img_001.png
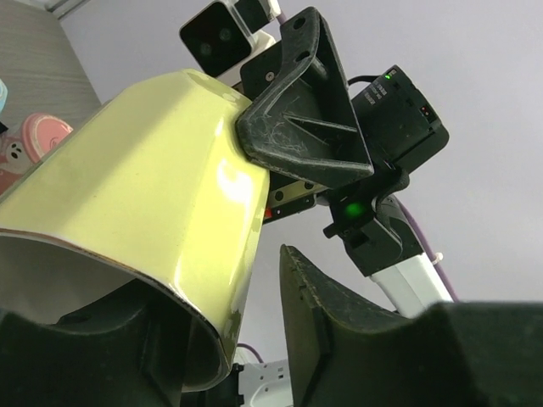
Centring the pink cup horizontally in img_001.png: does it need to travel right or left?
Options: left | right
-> right
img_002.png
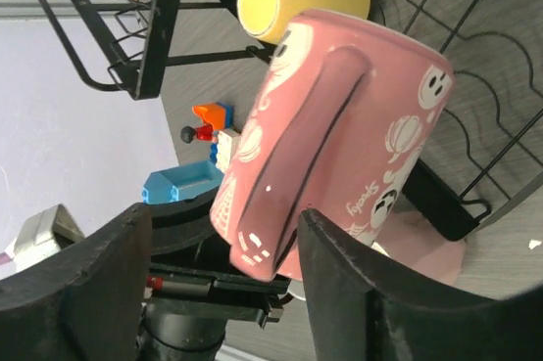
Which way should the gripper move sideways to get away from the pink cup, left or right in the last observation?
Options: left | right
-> left
